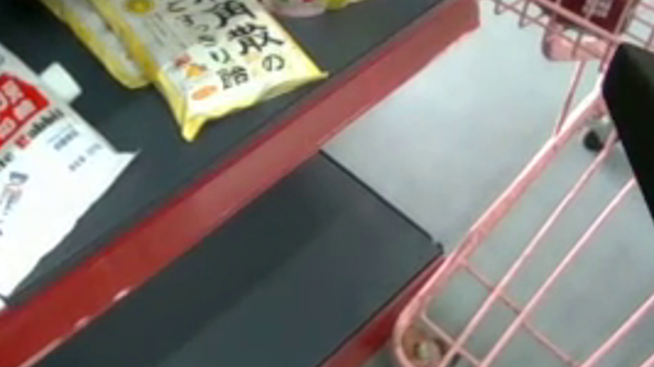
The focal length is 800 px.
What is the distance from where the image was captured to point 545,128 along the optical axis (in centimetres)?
132.6

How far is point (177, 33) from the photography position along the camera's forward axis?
639mm

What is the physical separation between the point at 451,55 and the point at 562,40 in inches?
32.55

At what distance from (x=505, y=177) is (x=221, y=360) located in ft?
1.866

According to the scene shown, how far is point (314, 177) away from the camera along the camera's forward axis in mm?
1041

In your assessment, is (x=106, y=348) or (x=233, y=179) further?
(x=106, y=348)

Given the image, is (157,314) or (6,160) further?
(157,314)

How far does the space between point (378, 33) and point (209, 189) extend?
215 mm

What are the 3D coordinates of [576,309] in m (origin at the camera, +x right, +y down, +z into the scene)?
(0.318, 0.162, 1.099)

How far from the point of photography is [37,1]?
2.251 feet

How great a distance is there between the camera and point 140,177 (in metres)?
0.578

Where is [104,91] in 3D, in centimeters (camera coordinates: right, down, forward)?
(-18.1, -7.3, 62.3)

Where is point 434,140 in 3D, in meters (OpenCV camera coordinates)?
(0.163, -0.068, 1.285)

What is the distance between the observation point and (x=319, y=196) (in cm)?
102.4

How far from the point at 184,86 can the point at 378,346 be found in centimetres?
49.3

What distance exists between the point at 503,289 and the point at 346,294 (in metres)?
0.234

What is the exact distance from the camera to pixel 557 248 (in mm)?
1151

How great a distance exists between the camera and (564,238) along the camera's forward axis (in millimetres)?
1166

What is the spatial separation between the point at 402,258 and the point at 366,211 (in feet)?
0.243

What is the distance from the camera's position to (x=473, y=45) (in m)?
1.431

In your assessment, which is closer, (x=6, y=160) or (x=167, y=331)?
(x=6, y=160)
